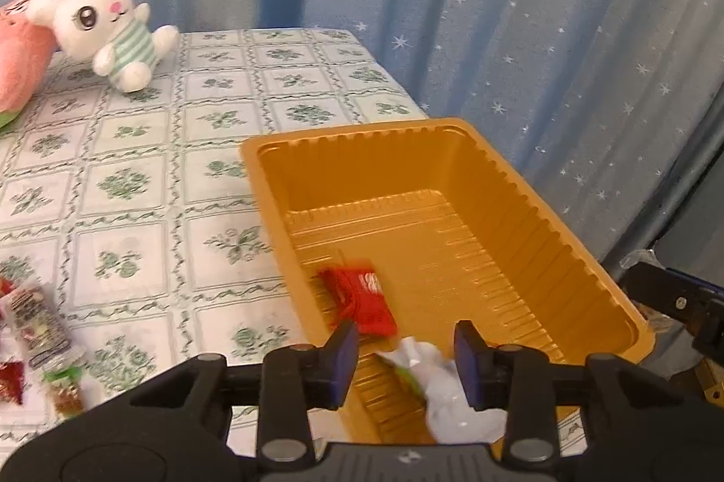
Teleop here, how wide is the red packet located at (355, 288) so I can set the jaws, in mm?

approx. 32mm

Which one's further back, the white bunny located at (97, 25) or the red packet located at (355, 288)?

the white bunny

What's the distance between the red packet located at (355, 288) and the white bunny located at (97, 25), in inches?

approx. 15.7in

